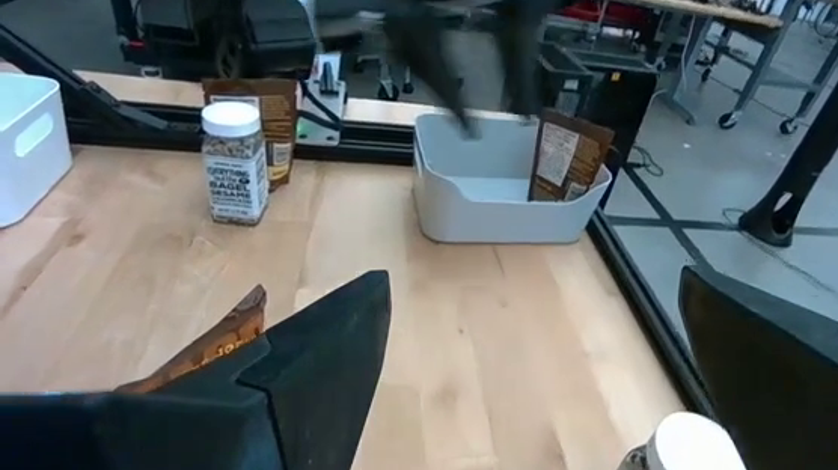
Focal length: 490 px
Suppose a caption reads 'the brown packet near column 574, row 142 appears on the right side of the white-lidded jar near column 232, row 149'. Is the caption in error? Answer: No.
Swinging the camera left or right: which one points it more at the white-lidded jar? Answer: Left.
